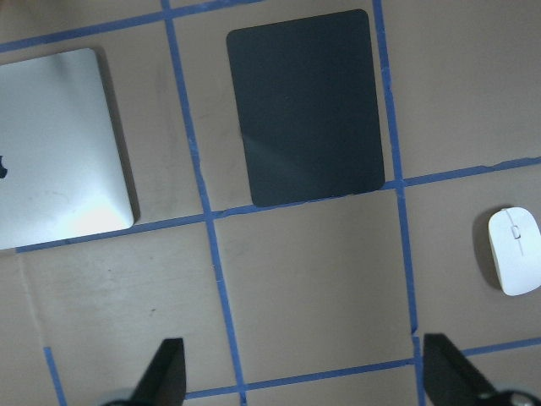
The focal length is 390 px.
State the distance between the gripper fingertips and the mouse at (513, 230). 42.4 centimetres
